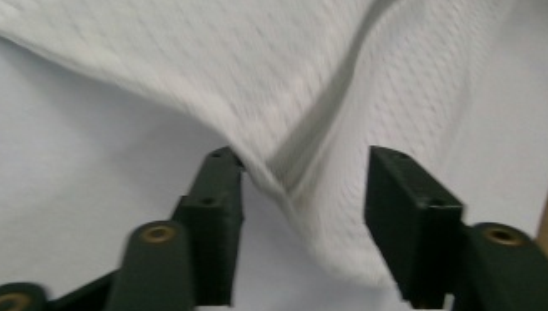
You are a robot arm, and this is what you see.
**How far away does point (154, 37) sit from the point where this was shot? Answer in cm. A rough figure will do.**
Roughly 14 centimeters from the viewpoint.

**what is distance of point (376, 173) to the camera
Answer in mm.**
Somewhere near 95 millimeters.

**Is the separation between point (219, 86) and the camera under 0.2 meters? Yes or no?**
yes

